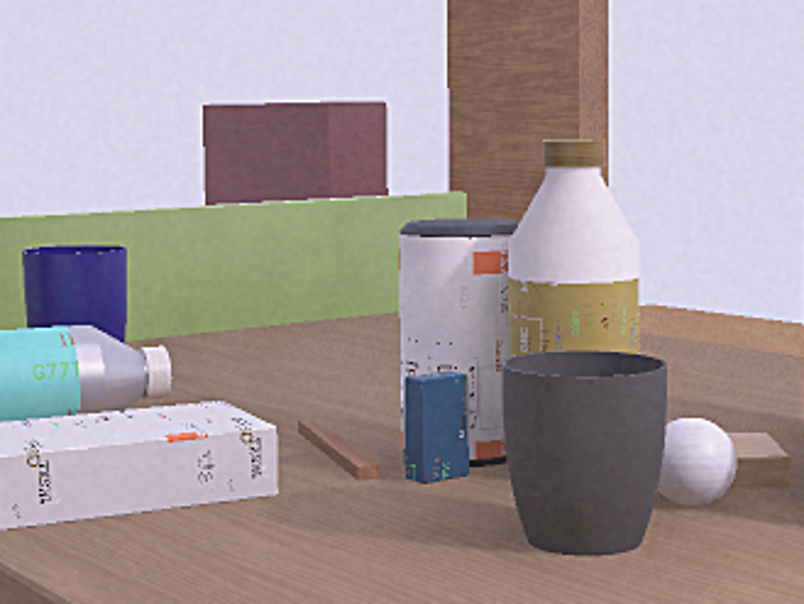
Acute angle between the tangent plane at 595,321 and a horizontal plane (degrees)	90 degrees
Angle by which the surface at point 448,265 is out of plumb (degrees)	0 degrees
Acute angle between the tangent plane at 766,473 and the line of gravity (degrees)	0 degrees
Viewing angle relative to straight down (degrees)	83 degrees
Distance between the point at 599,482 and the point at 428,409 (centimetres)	15.1 cm
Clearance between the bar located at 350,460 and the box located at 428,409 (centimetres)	1.2 cm
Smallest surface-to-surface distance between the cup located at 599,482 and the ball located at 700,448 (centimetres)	2.8 cm
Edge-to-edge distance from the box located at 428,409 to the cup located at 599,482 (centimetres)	8.7 cm
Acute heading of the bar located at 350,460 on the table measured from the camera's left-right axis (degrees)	73 degrees
